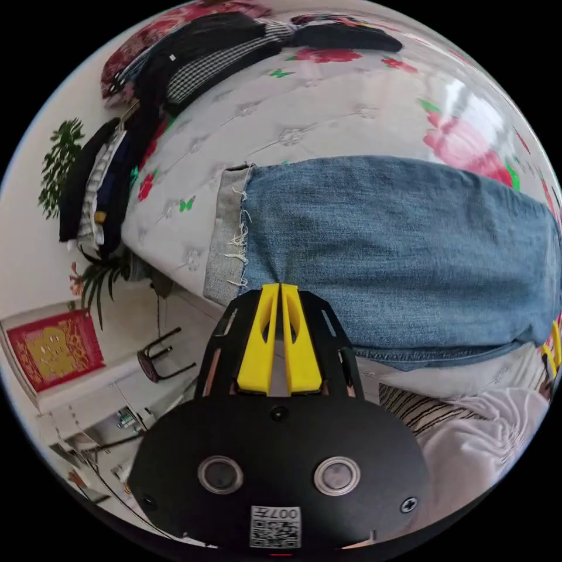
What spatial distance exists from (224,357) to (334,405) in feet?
0.17

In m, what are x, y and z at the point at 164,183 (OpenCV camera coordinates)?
(-0.285, -0.245, 0.291)

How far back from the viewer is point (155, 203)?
0.993 feet

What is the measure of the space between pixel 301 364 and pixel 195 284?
0.893 feet

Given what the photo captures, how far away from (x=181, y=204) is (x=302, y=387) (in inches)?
14.33

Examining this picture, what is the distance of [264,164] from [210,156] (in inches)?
5.18

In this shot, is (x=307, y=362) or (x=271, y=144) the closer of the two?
(x=307, y=362)

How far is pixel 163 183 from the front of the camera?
29.2 centimetres

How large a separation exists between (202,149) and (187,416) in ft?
1.34

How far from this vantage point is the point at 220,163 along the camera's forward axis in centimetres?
23.7

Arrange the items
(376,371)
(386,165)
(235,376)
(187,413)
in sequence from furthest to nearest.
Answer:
(376,371)
(386,165)
(235,376)
(187,413)

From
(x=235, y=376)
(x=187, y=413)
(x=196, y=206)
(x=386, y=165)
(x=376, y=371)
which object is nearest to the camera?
(x=187, y=413)

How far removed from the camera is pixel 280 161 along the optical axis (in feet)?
0.67

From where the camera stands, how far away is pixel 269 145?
205 mm

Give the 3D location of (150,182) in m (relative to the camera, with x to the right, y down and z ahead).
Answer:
(-0.363, -0.283, 0.313)

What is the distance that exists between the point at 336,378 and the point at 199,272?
0.907 ft

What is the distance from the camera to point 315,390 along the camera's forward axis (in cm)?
6.0

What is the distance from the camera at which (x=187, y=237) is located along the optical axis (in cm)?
27.2

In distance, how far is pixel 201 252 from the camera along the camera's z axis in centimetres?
26.4

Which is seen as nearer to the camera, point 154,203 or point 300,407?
point 300,407

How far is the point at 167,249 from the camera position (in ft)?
0.96

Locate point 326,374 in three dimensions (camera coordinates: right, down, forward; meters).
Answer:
(0.019, 0.039, 0.064)
